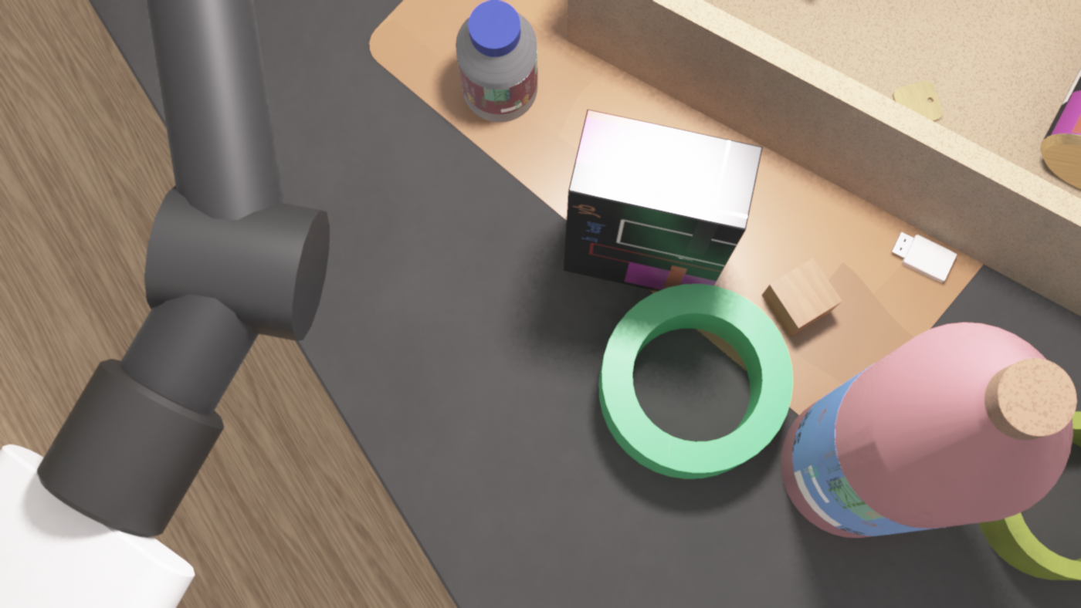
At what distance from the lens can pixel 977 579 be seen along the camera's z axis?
79.8 centimetres

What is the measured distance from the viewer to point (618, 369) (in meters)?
0.775

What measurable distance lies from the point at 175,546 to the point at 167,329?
1.024 meters

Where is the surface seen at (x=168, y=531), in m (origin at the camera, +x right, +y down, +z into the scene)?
(-0.439, 0.269, 1.568)

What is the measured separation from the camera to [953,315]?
0.830 meters

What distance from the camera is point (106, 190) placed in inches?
65.09

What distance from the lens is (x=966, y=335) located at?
1.888 feet

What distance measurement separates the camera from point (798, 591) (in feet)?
2.614

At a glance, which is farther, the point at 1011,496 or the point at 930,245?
the point at 930,245

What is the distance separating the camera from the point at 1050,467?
0.560 meters

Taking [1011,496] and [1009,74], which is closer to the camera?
[1011,496]

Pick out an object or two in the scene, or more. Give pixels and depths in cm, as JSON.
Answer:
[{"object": "bottle", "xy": [933, 436], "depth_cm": 55.2}]

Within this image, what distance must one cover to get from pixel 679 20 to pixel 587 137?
0.124m

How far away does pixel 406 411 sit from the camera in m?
0.820

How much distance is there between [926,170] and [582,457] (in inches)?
10.41

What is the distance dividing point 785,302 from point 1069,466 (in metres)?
0.202

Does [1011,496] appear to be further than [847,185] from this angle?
No

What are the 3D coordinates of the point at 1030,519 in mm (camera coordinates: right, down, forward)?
(297, 131, 805)
